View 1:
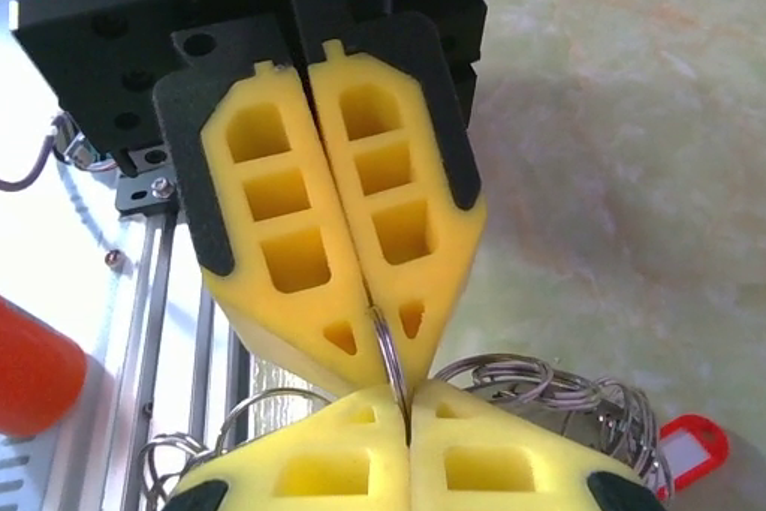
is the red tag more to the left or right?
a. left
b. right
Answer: b.
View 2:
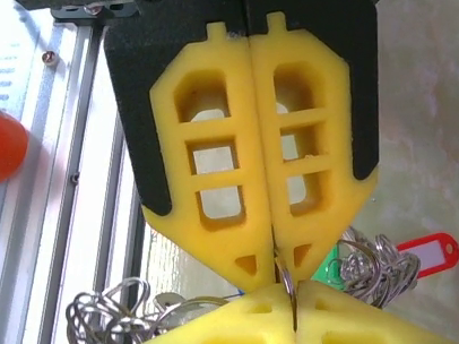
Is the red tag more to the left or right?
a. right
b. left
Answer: a.
